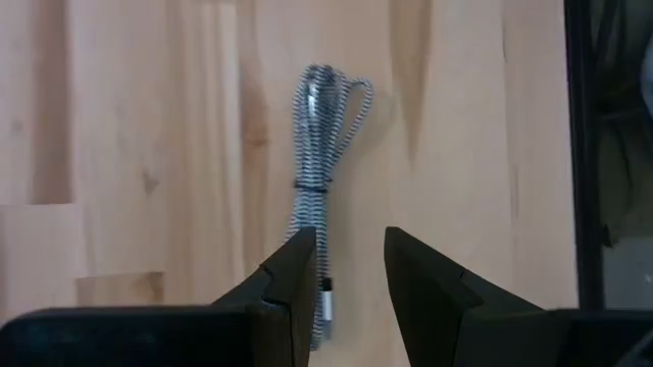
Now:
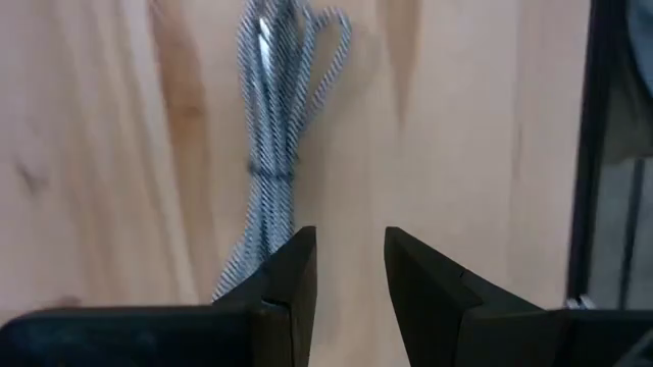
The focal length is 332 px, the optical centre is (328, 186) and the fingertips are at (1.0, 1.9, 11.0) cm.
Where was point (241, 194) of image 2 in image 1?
[288, 206]
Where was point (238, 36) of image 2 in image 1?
[294, 94]
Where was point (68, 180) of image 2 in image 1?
[171, 184]
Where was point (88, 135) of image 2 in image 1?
[188, 154]
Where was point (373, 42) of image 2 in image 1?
[390, 99]
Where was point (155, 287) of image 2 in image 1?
[216, 273]
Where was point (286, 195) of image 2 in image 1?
[321, 204]
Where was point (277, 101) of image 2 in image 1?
[318, 138]
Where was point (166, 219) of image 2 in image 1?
[231, 221]
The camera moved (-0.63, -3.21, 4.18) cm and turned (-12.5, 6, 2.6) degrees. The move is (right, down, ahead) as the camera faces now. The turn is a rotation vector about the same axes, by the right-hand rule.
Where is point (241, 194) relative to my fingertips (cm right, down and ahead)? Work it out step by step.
Same point in image 1: (288, 206)
Lens distortion: small
With the camera's turn undone = (288, 206) rotated by (12.5, -6, -2.6) degrees = (251, 135)
Disparity in y = 135 − 194 = -59 px
Pixels from centre = 135 − 186 = -51 px
Depth = (focal length × move down − pixels from centre × move ahead) / disparity = (332 × (-3.21) − (-51) × 4.18) / (-59) = (-1065.72 − (-213.18)) / (-59) = -852.54 / (-59) = 14.4 cm
Right of the camera = (x − centre x) × depth / focal length = (241 − 328) × 14.4 / 332 = -3.8 cm
Down from the camera = (y − centre y) × depth / focal length = (194 − 186) × 14.4 / 332 = 0.3 cm
Offset = (right, down, depth) − fingertips = (-3.8, 0.3, 14.4) − (1.0, 1.9, 11.0) = (-4.8, -1.6, 3.4) cm
Would closing now pinch that exact spot? no
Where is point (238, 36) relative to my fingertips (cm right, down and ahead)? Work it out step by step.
Same point in image 1: (294, 94)
Lens distortion: small
With the camera's turn undone = (294, 94) rotated by (12.5, -6, -2.6) degrees = (247, 10)
Disparity in y = 10 − 36 = -26 px
Pixels from centre = 10 − 186 = -176 px
Depth = (focal length × move down − pixels from centre × move ahead) / disparity = (332 × (-3.21) − (-176) × 4.18) / (-26) = (-1065.72 − (-735.68)) / (-26) = -330.04 / (-26) = 12.7 cm
Right of the camera = (x − centre x) × depth / focal length = (238 − 328) × 12.7 / 332 = -3.4 cm
Down from the camera = (y − centre y) × depth / focal length = (36 − 186) × 12.7 / 332 = -5.7 cm
Offset = (right, down, depth) − fingertips = (-3.4, -5.7, 12.7) − (1.0, 1.9, 11.0) = (-4.4, -7.6, 1.7) cm
Would closing now pinch that exact spot? no
